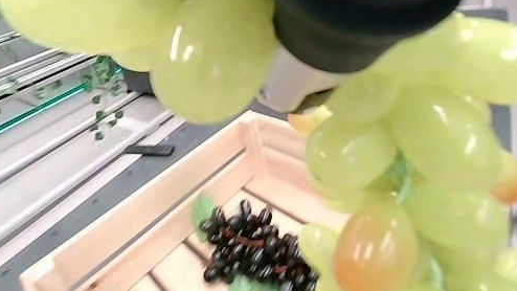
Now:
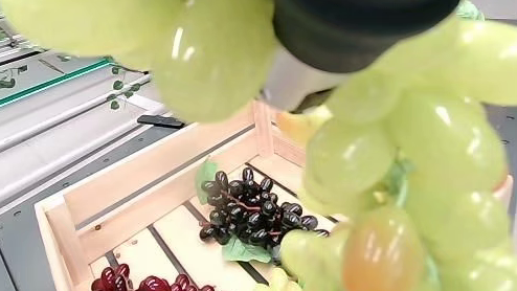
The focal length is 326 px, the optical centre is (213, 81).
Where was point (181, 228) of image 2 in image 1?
[183, 271]
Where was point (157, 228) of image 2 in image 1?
[157, 274]
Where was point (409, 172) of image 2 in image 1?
moved
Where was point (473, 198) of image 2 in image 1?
moved
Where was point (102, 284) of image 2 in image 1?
out of view
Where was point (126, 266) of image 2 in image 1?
out of view
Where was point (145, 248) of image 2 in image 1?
out of view
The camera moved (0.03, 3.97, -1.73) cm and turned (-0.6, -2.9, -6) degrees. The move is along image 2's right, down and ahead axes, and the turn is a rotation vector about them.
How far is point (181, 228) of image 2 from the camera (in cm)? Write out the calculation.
Same point in image 1: (183, 271)
Lens distortion: small
Corrected for the turn = (183, 271) rotated by (0.6, 2.9, 6) degrees = (180, 262)
Shift in y = 262 − 228 = 34 px
Pixels from centre = 262 − 81 = 181 px
Depth = (focal length × move down − pixels from centre × move ahead) ÷ shift = (326 × 3.97 − 181 × (-1.73)) ÷ 34 = (1294.22 − (-313.13)) ÷ 34 = 1607.35 ÷ 34 = 47.3 cm
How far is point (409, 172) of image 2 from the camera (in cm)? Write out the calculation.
Same point in image 1: it moved, so can't triangulate
Depth ≈ 9.8 cm
